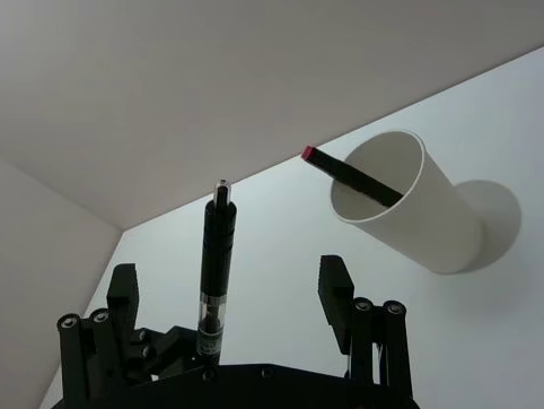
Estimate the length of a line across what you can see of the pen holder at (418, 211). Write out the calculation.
True size ~ 12.7 cm
Opposite edges: (347, 159), (482, 236)
Size in the image = sqrt((482 - 347)**2 + (236 - 159)**2) = 155 px
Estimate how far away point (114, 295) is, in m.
0.147
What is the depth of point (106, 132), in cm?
76.6
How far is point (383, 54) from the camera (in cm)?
50.5
